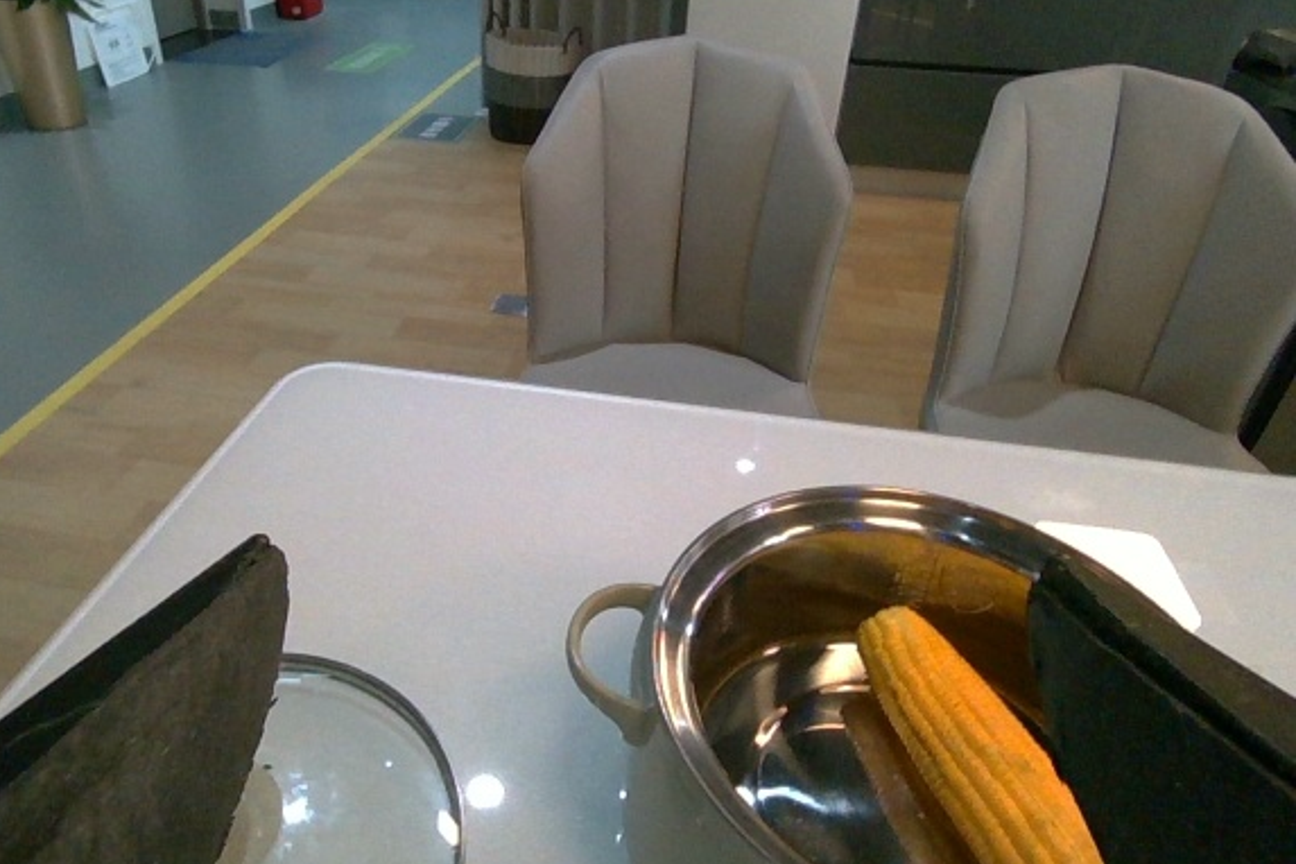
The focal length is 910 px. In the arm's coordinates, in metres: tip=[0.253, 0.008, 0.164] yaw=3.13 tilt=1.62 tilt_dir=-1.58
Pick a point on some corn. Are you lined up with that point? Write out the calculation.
Corn: at (987, 770)
Spot straight below the gripper: below the image
Offset right in the image ~ 0.172 m
Offset up in the image ~ 0.177 m
Image right, in the arm's axes = (cos(yaw), sin(yaw)) = (cos(3.13), sin(3.13)) = (-1.000, 0.012)
Image up, in the arm's axes = (-sin(yaw), cos(yaw)) = (-0.012, -1.000)
Move = offset right * image right + offset up * image up = 0.172 * (-1.000, 0.012) + 0.177 * (-0.012, -1.000) = (-0.174, -0.175) m
Goal = tip + move = (0.253, 0.008) + (-0.174, -0.175) = (0.079, -0.167) m
Distance to move = sqrt((-0.174)**2 + (-0.175)**2) = 0.247 m
Lined up (within 0.02 m)? 0.247 >= 0.02, so no
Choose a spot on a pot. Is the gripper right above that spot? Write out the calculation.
Pot: at (806, 815)
Spot straight below the gripper: below the image
Offset right in the image ~ 0.112 m
Offset up in the image ~ 0.202 m
Image right, in the arm's axes = (cos(yaw), sin(yaw)) = (cos(3.13), sin(3.13)) = (-1.000, 0.012)
Image up, in the arm's axes = (-sin(yaw), cos(yaw)) = (-0.012, -1.000)
Move = offset right * image right + offset up * image up = 0.112 * (-1.000, 0.012) + 0.202 * (-0.012, -1.000) = (-0.114, -0.201) m
Goal = tip + move = (0.253, 0.008) + (-0.114, -0.201) = (0.139, -0.193) m
Distance to move = sqrt((-0.114)**2 + (-0.201)**2) = 0.231 m
Lined up (within 0.02 m)? 0.231 >= 0.02, so no
